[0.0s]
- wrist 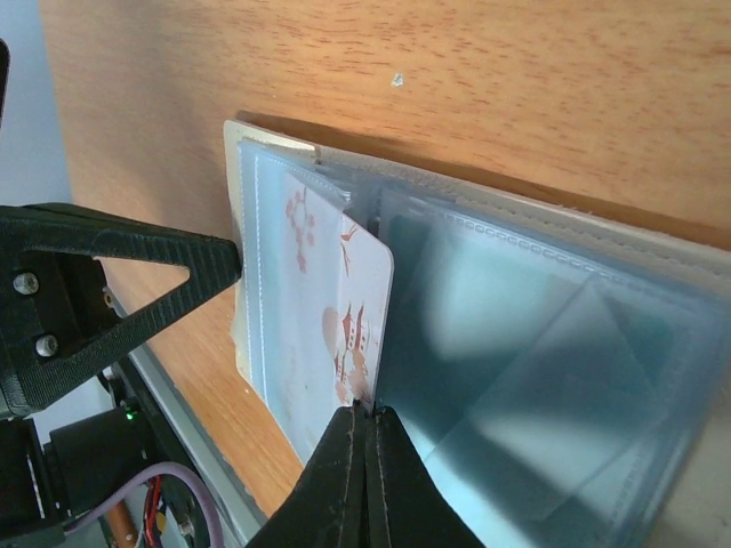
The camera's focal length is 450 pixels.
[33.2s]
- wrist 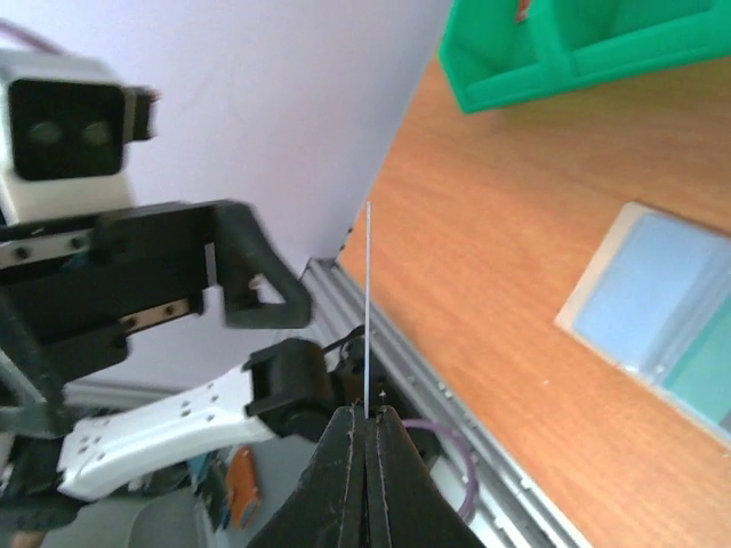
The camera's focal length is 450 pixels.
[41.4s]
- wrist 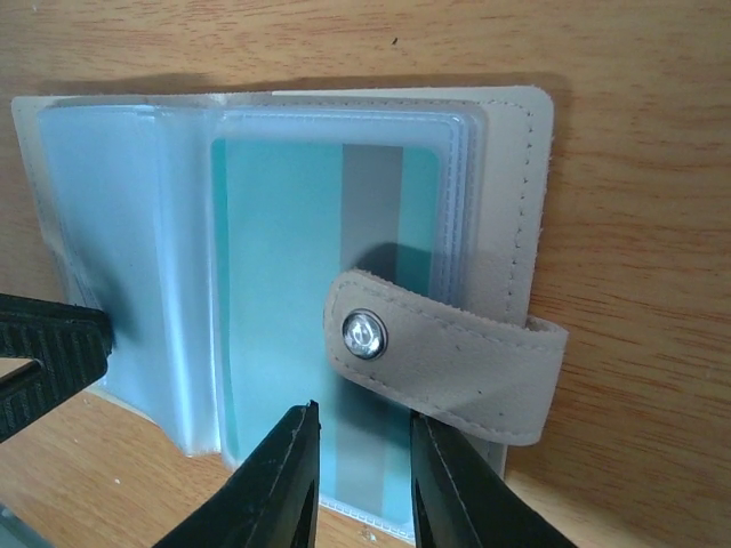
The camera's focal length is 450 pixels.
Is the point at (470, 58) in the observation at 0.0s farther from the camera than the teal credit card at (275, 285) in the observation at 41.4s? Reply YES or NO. NO.
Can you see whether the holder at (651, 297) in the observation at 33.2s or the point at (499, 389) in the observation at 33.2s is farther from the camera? The point at (499, 389) in the observation at 33.2s.
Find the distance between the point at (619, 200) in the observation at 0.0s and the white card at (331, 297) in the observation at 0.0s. Roughly 0.060 m.
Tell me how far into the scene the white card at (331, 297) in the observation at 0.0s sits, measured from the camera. Roughly 0.102 m.
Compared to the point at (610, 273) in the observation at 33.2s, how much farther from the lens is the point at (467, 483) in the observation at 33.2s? Roughly 0.057 m.
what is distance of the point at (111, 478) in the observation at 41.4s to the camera Roughly 0.179 m.
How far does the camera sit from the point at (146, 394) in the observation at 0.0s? Roughly 0.341 m.
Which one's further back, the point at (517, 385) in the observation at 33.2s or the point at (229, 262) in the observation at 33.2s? The point at (517, 385) in the observation at 33.2s.
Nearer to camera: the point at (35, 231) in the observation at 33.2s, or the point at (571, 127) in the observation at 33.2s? The point at (35, 231) in the observation at 33.2s.
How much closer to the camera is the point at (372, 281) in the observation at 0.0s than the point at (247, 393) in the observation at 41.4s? 0.030 m.
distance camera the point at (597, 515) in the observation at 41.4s Roughly 0.088 m.
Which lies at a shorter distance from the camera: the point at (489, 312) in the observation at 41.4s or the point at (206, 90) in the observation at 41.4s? The point at (489, 312) in the observation at 41.4s.
